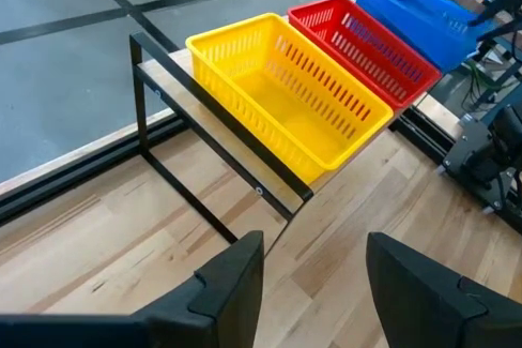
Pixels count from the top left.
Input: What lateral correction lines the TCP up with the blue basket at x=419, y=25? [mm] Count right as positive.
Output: 155
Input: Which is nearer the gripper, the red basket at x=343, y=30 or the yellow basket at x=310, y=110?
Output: yellow basket
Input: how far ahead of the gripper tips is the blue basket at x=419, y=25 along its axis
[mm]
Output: 391
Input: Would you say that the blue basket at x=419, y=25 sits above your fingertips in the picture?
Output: yes
